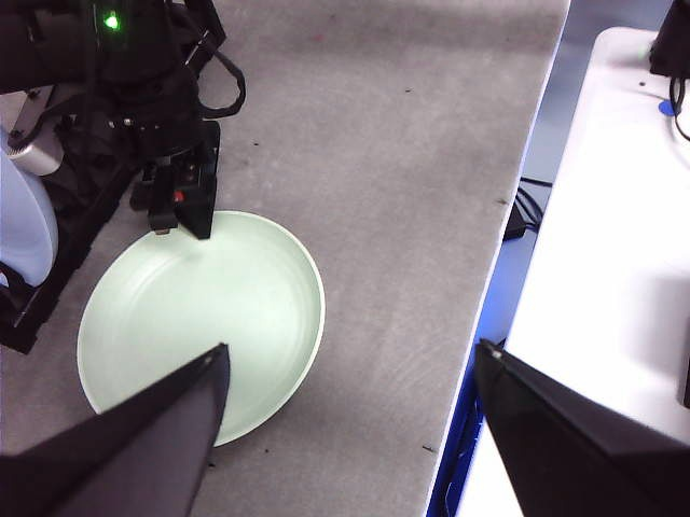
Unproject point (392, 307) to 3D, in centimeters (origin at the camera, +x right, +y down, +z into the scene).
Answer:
(3.3, 4.0, 40.2)

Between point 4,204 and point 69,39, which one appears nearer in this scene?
point 69,39

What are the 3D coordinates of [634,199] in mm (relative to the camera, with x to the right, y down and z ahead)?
(239, -51, 419)

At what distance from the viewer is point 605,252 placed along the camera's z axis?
403mm

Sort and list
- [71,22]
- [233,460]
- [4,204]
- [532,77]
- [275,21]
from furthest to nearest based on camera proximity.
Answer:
1. [275,21]
2. [532,77]
3. [4,204]
4. [233,460]
5. [71,22]

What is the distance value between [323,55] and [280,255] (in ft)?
0.836

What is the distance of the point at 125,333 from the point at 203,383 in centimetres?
34.2

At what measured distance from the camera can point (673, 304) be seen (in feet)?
1.240

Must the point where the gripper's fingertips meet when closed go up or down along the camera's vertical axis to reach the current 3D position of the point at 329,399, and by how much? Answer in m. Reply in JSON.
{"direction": "down", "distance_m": 0.081}

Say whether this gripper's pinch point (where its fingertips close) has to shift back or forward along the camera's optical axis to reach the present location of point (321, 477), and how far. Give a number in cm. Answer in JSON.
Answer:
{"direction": "forward", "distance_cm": 21.9}

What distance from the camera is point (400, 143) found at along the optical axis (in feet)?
1.561

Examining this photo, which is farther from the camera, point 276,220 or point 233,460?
point 276,220

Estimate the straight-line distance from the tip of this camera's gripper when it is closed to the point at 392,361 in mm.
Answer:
257

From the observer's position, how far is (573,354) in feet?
1.217

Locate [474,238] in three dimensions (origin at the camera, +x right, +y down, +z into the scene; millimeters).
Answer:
(105, -18, 421)

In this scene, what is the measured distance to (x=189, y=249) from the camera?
1.426 ft

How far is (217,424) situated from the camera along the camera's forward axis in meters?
0.120

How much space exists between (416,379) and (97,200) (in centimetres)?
33.5

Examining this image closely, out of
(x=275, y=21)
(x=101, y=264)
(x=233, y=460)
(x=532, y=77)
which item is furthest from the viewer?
(x=275, y=21)

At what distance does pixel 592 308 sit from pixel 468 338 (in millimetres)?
100

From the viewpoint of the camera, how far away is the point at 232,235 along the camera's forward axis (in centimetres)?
43.3

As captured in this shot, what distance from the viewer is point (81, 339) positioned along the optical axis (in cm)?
39.6

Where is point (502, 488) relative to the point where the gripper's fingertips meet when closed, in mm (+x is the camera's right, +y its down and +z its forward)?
(102, 129, 202)

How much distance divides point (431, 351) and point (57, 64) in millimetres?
323

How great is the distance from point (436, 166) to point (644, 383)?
0.245m

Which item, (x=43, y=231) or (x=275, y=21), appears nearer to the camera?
(x=43, y=231)

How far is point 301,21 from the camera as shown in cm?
57.0
